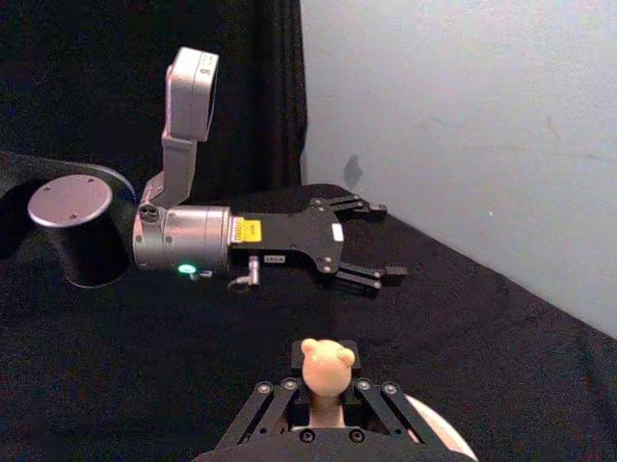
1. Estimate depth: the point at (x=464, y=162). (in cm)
Approximately 54.3 cm.
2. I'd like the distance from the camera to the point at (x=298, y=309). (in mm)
Approximately 450 mm.
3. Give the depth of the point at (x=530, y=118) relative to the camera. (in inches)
Approximately 17.5 in.
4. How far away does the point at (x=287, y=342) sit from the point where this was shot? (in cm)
Approximately 40.0 cm.
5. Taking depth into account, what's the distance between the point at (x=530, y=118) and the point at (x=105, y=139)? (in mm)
Approximately 763 mm.
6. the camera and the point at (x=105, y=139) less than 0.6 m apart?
No.
